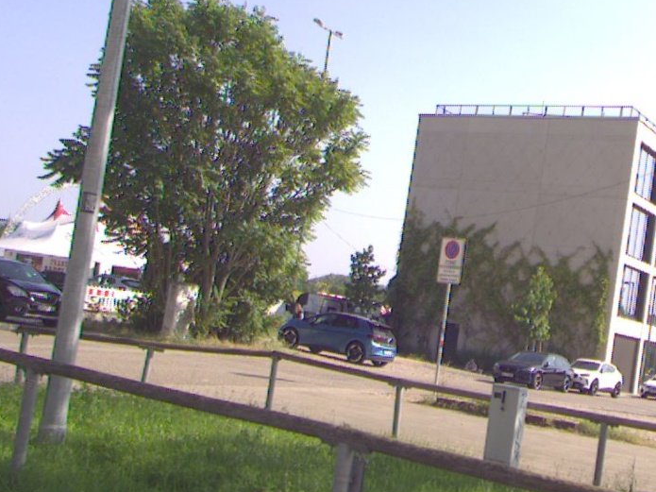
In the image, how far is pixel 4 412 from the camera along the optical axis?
7.98 meters

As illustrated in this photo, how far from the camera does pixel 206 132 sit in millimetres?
26871

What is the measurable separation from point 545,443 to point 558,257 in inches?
1545

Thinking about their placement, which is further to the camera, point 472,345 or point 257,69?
point 472,345

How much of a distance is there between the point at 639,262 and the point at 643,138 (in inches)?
262

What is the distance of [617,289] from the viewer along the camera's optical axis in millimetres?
48634

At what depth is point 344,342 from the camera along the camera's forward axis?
31737mm

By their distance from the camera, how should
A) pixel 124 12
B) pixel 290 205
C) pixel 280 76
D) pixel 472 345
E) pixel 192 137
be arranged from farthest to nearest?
1. pixel 472 345
2. pixel 192 137
3. pixel 290 205
4. pixel 280 76
5. pixel 124 12

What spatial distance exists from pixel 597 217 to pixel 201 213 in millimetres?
29029

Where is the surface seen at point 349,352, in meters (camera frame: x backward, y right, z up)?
(-31.50, 0.76, -3.44)

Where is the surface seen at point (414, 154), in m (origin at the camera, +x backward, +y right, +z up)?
(-58.08, 5.46, 5.46)

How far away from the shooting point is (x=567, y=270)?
5030 centimetres

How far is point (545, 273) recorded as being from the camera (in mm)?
45125

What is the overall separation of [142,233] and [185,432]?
2133 cm

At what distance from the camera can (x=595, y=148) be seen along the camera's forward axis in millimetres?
50413

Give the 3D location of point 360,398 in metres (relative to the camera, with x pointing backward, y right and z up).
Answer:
(-16.88, 0.59, -2.65)

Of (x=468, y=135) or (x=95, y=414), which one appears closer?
(x=95, y=414)

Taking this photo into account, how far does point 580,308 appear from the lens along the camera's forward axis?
4927 centimetres

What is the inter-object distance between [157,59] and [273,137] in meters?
4.37

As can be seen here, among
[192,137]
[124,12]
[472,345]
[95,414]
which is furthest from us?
[472,345]

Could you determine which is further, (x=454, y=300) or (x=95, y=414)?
(x=454, y=300)

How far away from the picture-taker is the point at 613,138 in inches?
1958

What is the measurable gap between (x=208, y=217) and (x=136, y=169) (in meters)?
3.17
